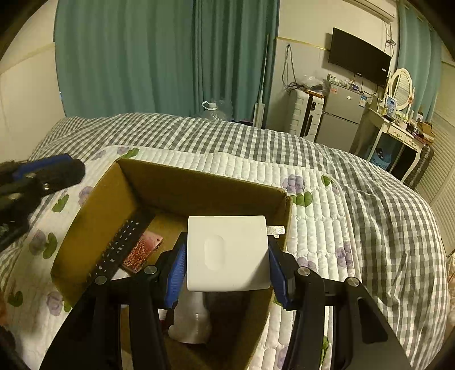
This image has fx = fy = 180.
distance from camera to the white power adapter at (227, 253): 0.098 m
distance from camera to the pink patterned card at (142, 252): 0.212 m
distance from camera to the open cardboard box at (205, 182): 0.188 m
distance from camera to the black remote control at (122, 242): 0.216 m
